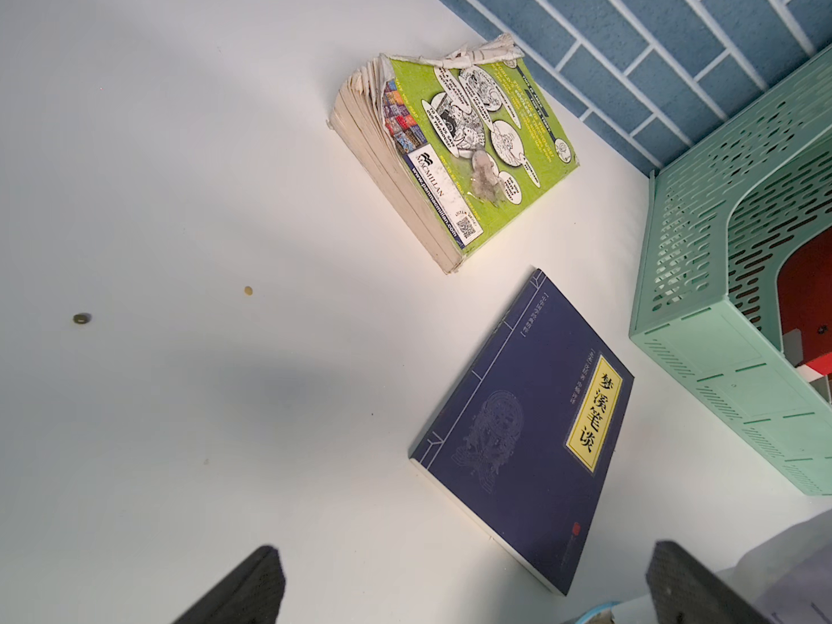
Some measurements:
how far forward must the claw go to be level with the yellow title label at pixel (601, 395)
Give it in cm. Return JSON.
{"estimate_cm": 19.8}
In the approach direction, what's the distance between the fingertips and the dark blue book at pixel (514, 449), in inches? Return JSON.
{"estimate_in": 5.3}
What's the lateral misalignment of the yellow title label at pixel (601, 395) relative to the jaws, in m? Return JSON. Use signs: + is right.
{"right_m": 0.112}
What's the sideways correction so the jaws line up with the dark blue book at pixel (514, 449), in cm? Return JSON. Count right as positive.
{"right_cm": 3.3}
